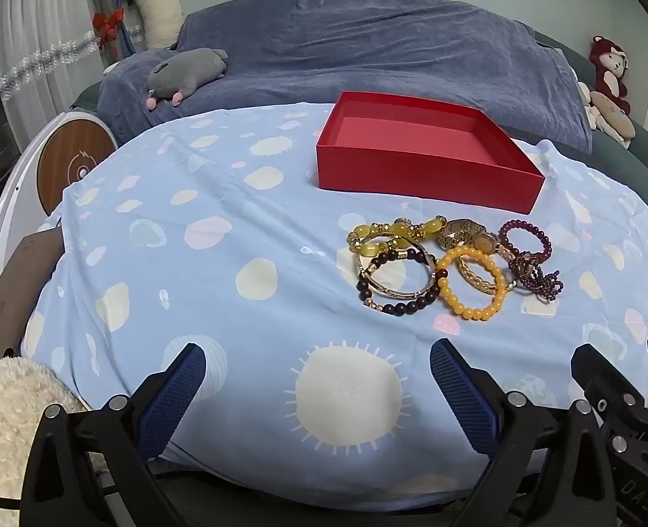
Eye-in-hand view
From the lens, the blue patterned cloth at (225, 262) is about 8.2in away.
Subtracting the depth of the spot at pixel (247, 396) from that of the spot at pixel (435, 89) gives 26.2in.
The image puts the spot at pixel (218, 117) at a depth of 19.1in.
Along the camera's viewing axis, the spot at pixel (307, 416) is 5.2in out.
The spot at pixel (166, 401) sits 2.8in from the camera.
